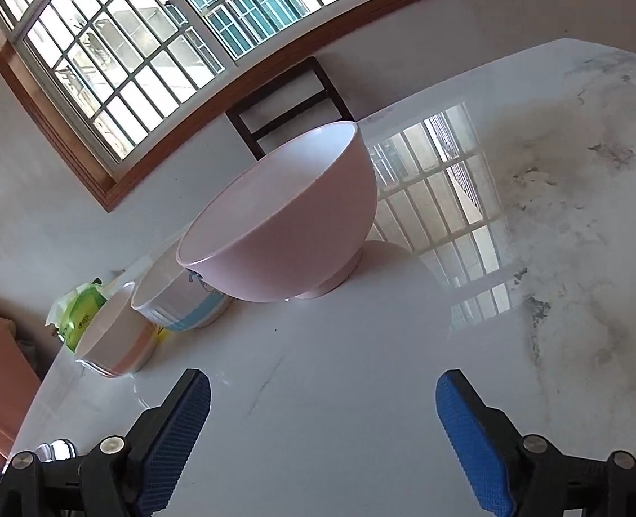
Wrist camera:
Query: How far off is point (288,143) from whoever took this picture?
A. 0.272m
B. 0.136m
Result: A
Query: What's the z-distance of point (228,123) from the camera?
A. 0.222m
B. 1.064m
C. 0.486m
D. 2.332m
Result: B
Query: What's the range from the camera to point (141,226)?
A. 2.147m
B. 1.292m
Result: B
